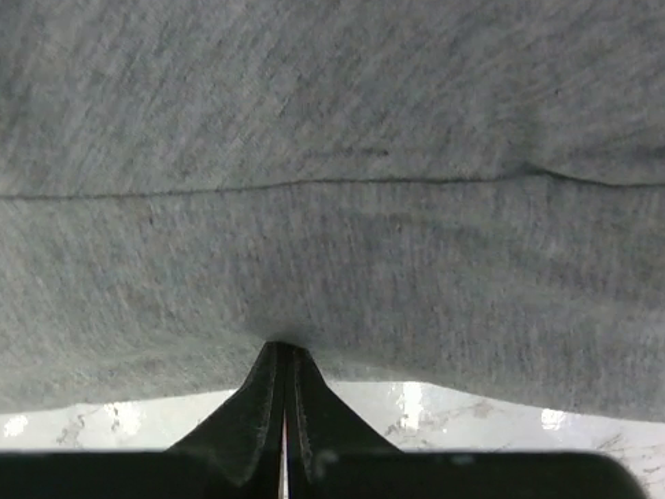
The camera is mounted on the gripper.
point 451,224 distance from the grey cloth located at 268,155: 4.1 centimetres
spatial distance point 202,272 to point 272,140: 3.5 centimetres
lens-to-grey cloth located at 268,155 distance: 10.9 centimetres
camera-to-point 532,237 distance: 11.6 centimetres
